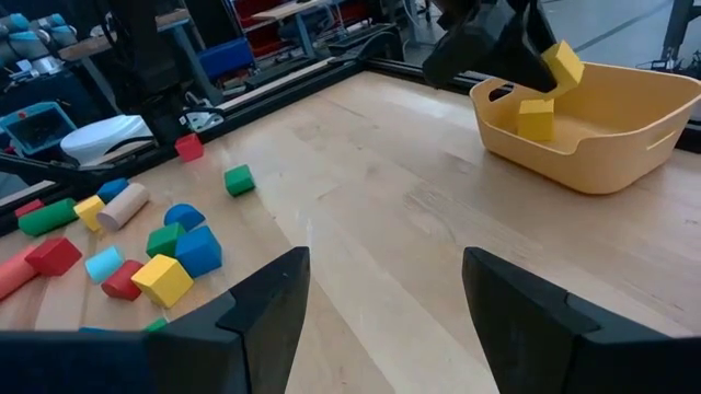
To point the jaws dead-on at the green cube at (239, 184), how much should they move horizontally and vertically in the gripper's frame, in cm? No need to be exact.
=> It's 14cm to the left and 7cm down.
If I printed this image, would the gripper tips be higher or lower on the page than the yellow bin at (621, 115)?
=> The gripper tips are lower in the image.
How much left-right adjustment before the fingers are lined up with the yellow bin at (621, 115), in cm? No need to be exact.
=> Maybe 22cm to the right.
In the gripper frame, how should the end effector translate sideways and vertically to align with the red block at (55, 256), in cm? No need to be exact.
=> Move 33cm to the left and 14cm down.
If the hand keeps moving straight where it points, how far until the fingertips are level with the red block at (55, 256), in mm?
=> 235mm from the fingertips.
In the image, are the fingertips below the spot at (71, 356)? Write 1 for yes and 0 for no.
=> 0.
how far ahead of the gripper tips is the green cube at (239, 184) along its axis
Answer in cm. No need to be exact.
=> 29cm from the fingertips.
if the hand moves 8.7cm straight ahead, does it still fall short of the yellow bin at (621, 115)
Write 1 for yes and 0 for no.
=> 1
